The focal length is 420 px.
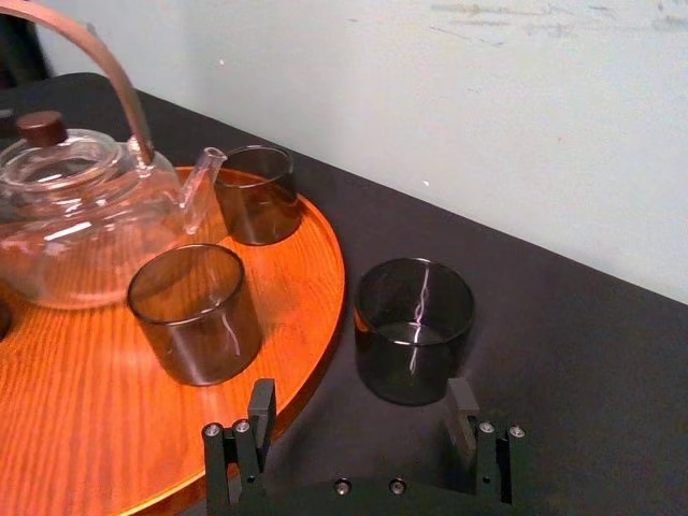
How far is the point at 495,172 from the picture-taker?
358mm

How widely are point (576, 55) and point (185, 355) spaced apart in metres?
0.308

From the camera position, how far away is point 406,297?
0.267m

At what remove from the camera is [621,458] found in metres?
0.217

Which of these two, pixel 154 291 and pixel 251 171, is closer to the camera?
pixel 154 291

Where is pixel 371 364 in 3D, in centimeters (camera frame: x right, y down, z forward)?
(1.4, 5.6, 23.8)

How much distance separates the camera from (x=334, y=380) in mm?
260

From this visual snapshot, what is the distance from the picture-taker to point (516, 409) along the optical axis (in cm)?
24.0

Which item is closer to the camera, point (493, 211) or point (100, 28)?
point (493, 211)

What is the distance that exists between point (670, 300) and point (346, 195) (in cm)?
28.1

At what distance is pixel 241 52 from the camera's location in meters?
0.486

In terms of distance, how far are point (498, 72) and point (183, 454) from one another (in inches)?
12.91

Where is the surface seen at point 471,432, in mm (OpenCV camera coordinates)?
(45, 61, 153)

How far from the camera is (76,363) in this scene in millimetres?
271

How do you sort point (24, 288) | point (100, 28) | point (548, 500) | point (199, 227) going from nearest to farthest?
point (548, 500)
point (24, 288)
point (199, 227)
point (100, 28)

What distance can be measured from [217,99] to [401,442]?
50.8 centimetres

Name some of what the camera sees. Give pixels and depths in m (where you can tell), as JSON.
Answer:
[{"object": "tray", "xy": [63, 420], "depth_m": 0.241}, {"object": "smoked glass", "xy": [414, 323]}]

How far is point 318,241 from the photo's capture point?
0.358 metres
